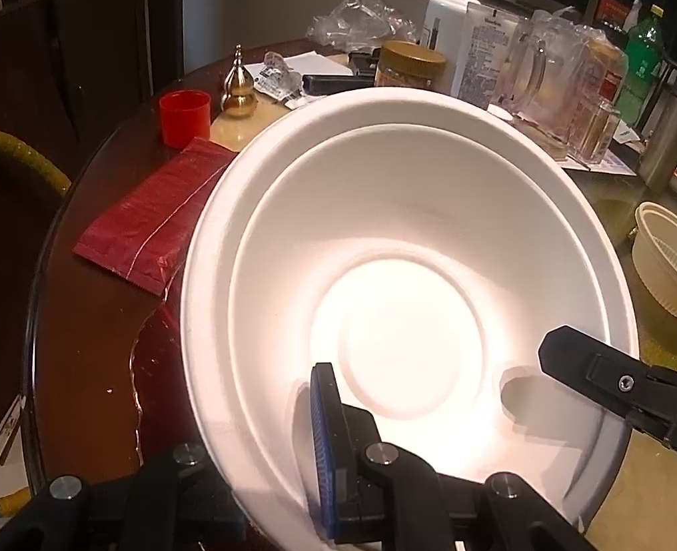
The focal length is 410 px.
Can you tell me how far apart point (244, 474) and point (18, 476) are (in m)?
1.052

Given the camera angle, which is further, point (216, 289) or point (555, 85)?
point (555, 85)

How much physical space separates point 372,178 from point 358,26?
2.020 ft

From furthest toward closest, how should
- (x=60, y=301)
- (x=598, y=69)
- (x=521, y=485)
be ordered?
1. (x=598, y=69)
2. (x=60, y=301)
3. (x=521, y=485)

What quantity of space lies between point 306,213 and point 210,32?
6.002 ft

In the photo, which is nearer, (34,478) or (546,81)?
(34,478)

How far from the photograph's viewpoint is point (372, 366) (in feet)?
0.462

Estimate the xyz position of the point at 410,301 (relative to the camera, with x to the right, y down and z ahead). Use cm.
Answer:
(2.7, 1.0, 15.4)

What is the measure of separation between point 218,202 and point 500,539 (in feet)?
0.308

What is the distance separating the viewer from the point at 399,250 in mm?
157

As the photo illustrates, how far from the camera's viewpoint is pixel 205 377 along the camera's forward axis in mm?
78

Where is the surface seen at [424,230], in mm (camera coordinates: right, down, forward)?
(34, -17, 157)

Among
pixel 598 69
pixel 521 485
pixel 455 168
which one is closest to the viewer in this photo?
pixel 521 485

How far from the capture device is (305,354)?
13.1cm

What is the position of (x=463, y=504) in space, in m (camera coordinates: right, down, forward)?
(0.027, 0.046, 0.072)

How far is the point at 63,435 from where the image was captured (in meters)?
0.178

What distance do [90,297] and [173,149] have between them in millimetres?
192

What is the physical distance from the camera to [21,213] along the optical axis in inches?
30.64

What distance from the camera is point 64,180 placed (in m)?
0.798

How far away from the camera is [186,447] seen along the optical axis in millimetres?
79

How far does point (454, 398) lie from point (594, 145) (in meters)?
0.501

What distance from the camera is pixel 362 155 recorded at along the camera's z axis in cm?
13.1

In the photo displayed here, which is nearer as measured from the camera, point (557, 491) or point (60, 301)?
point (557, 491)
